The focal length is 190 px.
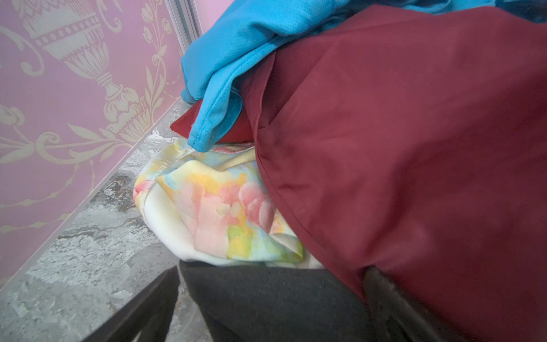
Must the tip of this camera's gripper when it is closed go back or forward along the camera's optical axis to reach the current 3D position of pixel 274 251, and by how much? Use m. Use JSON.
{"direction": "forward", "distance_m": 0.018}

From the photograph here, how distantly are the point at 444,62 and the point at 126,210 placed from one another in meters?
0.26

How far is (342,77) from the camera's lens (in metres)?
0.11

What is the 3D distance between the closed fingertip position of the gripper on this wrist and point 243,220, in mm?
34

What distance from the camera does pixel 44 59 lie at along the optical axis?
0.20 meters

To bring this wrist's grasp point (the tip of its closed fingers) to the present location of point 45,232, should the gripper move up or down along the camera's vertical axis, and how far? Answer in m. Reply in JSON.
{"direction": "down", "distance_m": 0.020}

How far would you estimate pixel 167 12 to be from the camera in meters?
0.35

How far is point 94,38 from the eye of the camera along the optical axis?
0.25 m

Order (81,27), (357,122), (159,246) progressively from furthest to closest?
(81,27) > (159,246) > (357,122)

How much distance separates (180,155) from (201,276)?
0.468ft

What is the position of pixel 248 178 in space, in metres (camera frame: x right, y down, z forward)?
(-0.015, 0.007, 0.123)

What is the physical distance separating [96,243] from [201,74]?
164 millimetres

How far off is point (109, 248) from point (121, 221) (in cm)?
2.3

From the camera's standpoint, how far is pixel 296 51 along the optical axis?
13.3cm

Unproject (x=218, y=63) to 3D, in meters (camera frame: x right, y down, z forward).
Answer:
(-0.038, -0.071, 0.139)

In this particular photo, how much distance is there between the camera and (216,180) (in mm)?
117

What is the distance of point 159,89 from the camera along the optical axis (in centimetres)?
35.5

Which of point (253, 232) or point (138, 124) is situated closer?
point (253, 232)

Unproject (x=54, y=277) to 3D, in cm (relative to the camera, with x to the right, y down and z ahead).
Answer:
(-17.2, 8.2, 15.2)

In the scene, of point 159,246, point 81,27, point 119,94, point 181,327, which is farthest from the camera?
point 119,94

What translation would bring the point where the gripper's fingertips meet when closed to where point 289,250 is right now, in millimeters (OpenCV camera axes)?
(11, -6, 18)

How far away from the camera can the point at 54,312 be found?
0.450 ft

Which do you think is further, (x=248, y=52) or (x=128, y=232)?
(x=128, y=232)

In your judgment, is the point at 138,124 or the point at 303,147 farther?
the point at 138,124

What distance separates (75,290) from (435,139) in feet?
0.82

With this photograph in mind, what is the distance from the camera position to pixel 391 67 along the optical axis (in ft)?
0.34

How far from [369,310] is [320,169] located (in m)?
0.06
